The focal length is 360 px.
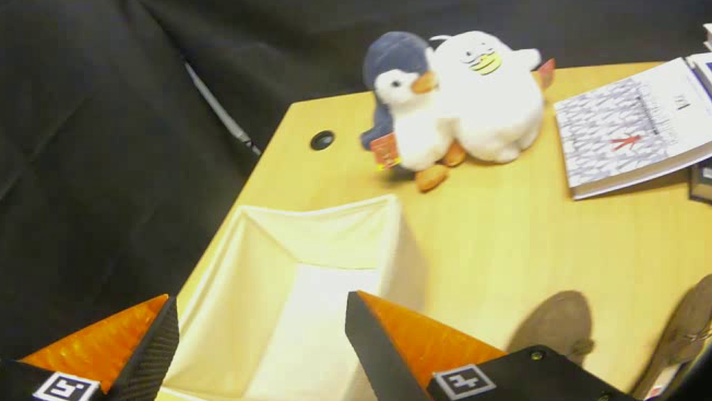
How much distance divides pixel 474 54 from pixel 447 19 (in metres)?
0.186

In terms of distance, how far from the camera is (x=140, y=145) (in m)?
0.783

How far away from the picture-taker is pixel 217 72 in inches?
33.67

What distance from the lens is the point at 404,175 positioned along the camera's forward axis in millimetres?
561

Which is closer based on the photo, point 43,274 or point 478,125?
point 478,125

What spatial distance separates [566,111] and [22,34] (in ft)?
3.604

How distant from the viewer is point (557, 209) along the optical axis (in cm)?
41.4

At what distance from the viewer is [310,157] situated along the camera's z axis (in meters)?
0.688

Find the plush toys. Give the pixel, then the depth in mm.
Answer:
(458,101), 436 mm

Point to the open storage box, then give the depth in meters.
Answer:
[294, 297], 0.476 meters

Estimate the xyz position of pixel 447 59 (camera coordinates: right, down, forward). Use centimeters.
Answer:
(13.2, -20.6, 43.5)

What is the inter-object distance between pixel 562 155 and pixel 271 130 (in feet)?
2.636

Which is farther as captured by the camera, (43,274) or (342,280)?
(43,274)

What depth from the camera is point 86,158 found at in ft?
2.199

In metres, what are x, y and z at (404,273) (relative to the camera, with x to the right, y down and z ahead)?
(0.046, 0.076, 0.319)

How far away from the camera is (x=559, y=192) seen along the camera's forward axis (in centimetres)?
42.6

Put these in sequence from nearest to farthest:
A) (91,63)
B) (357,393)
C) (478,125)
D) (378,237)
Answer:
(357,393)
(378,237)
(478,125)
(91,63)

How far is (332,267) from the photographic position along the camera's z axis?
482 millimetres

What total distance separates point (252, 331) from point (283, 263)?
111 mm
